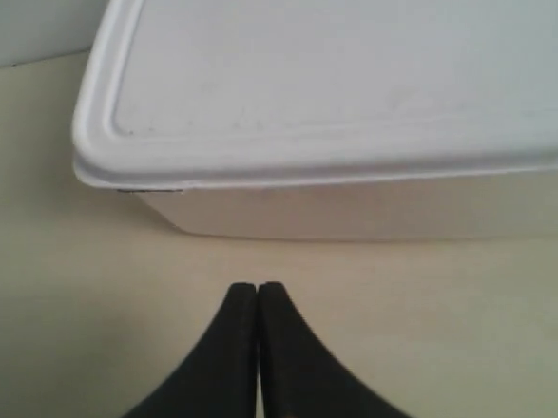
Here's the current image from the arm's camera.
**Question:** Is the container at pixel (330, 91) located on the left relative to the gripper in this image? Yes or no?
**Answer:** no

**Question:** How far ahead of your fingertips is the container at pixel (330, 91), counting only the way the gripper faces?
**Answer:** 3.4 cm

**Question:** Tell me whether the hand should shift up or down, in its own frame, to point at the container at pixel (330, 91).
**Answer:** up

